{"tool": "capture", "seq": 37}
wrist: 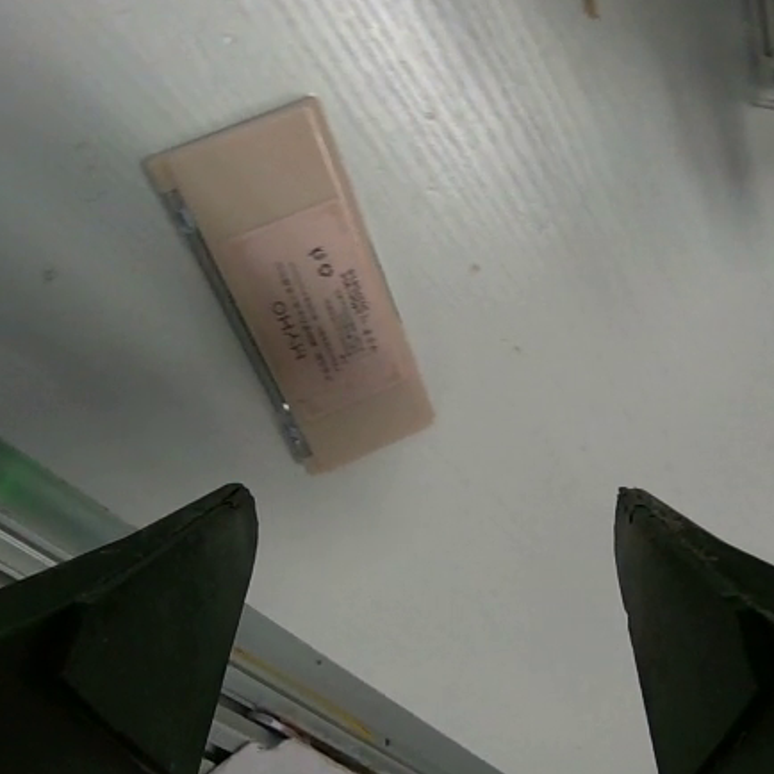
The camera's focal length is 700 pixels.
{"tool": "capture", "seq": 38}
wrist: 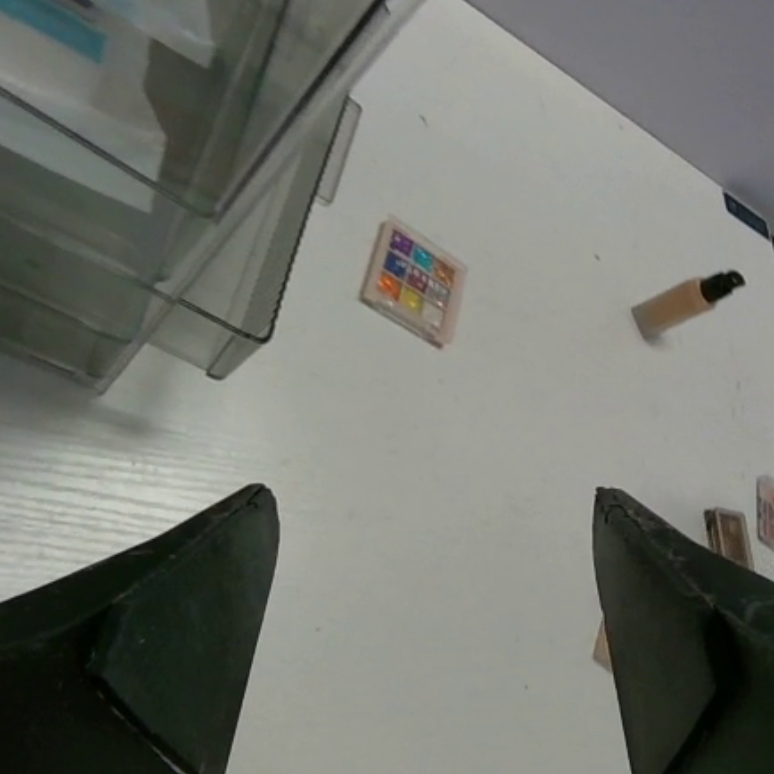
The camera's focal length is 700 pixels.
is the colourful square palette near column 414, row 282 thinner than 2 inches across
Nope
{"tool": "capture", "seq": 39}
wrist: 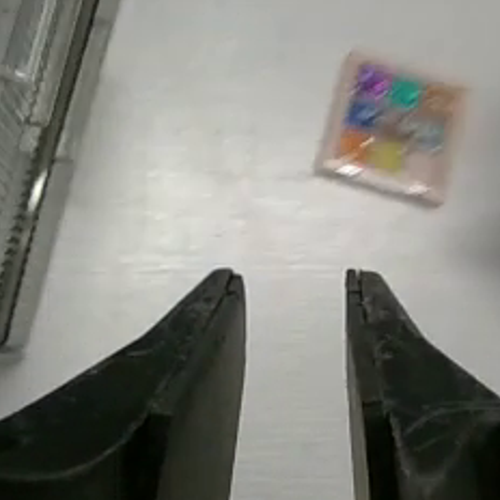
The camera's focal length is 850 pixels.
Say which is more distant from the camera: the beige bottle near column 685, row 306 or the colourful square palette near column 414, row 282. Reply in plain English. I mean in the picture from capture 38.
Probably the beige bottle.
